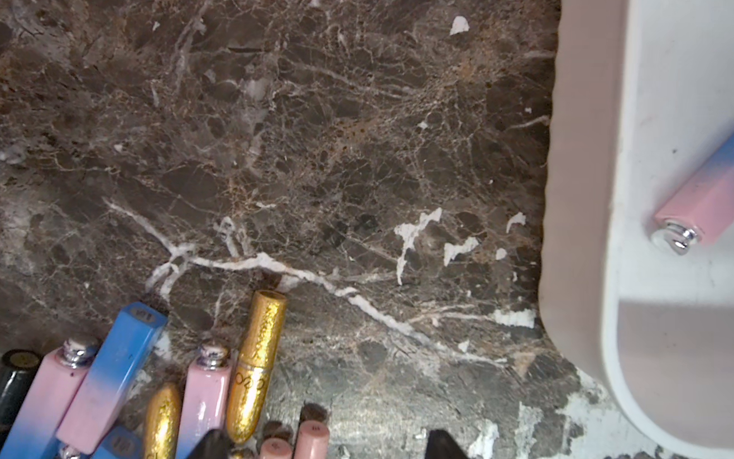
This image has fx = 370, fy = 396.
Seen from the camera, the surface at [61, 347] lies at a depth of 17.1 cm.
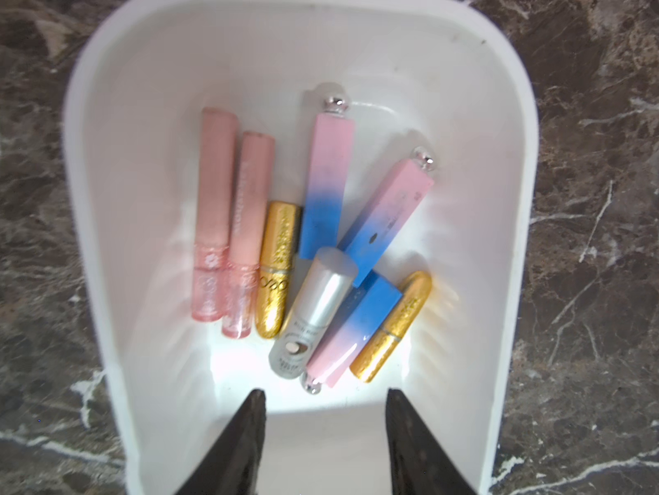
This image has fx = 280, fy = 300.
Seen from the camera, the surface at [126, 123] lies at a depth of 9.9 cm.
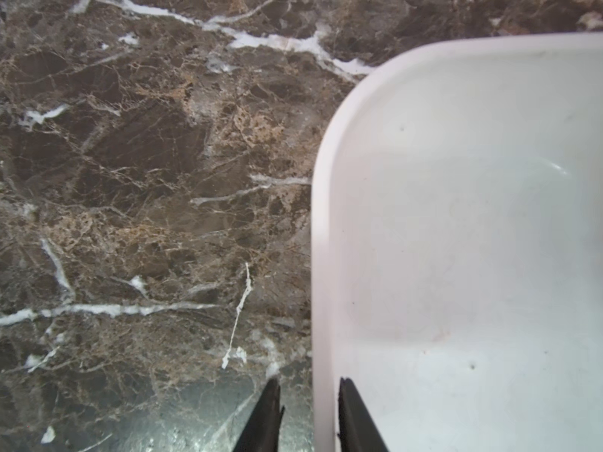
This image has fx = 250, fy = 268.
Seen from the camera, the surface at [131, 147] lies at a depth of 15.9 cm.
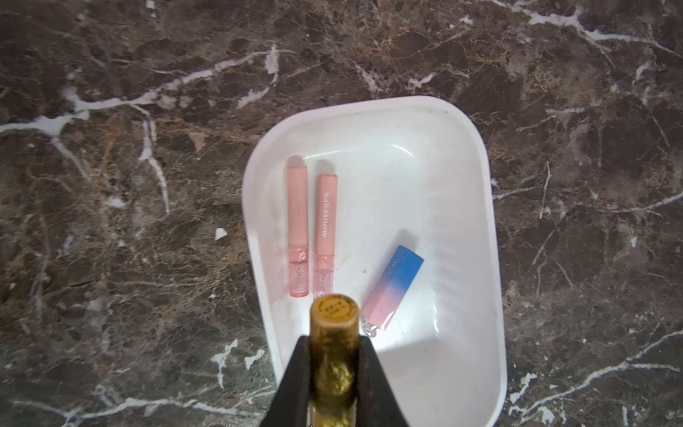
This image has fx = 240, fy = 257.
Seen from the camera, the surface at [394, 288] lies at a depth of 20.9 cm.
